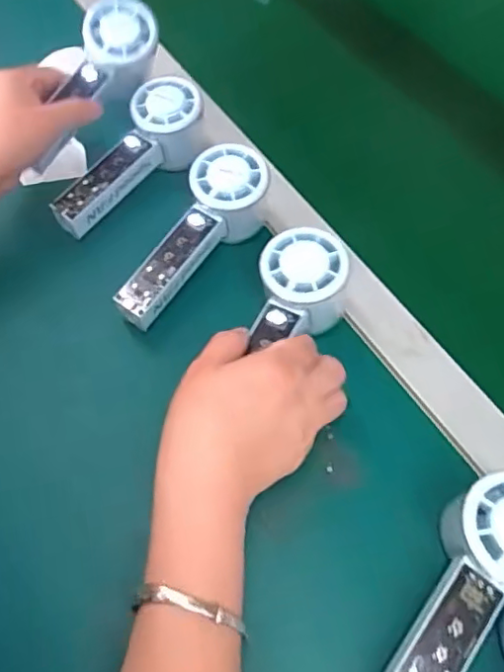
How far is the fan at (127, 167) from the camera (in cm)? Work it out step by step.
Opposite edges: (195, 84), (77, 239)
Actual span ≈ 16.1 cm
Span in the image = sqrt((195 - 77)^2 + (239 - 84)^2) = 195 px
Focal length ≈ 600 px
Depth = focal length * actual span / span in the image = 600 * 16.1 / 195 = 49.5 cm
